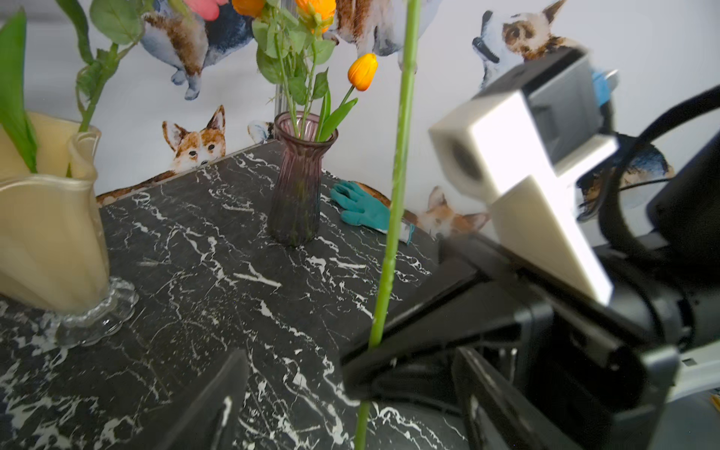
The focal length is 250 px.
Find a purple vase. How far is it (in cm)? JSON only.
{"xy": [293, 219], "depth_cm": 46.0}
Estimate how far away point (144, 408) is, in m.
0.282
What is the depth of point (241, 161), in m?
0.639
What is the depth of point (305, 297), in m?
0.425
